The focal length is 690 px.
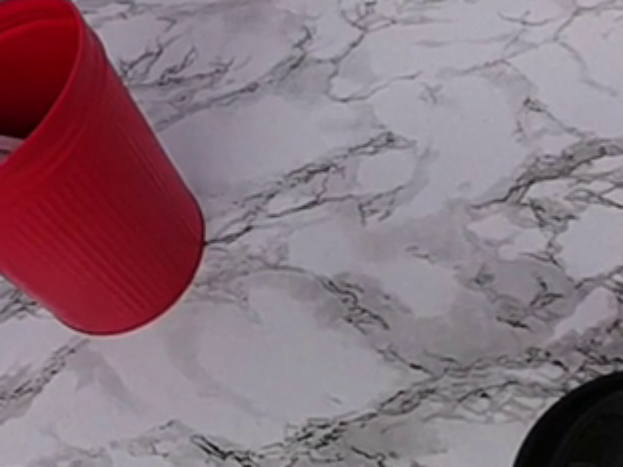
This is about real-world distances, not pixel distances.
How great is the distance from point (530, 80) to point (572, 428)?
26.4 centimetres

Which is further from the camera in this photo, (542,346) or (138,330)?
(138,330)

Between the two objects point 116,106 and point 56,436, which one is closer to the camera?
point 116,106

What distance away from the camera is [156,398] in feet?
1.12

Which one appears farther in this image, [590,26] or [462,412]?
[590,26]

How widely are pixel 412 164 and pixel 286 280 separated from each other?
96mm

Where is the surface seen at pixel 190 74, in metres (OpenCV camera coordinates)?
(-0.079, -0.105, 0.443)

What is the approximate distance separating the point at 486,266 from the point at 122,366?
0.20m

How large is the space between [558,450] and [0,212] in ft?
0.70

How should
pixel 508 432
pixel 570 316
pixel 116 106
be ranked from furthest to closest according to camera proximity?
1. pixel 570 316
2. pixel 508 432
3. pixel 116 106

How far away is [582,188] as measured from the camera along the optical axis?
35.9 centimetres

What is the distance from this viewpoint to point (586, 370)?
1.025 ft

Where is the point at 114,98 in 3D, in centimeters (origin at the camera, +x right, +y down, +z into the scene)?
(-8.1, -5.7, 27.7)

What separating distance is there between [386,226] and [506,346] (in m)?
0.09

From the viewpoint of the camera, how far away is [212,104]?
42.7 cm

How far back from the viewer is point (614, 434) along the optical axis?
7.29 inches

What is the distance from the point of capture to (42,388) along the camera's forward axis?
1.165ft

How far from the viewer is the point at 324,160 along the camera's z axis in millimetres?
393

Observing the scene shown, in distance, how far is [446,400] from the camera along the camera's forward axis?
317 mm

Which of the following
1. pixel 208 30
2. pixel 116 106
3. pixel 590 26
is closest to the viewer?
pixel 116 106

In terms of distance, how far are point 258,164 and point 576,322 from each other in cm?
19.7

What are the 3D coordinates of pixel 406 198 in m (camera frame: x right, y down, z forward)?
(0.051, -0.019, 0.373)

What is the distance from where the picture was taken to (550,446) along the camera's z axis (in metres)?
0.19
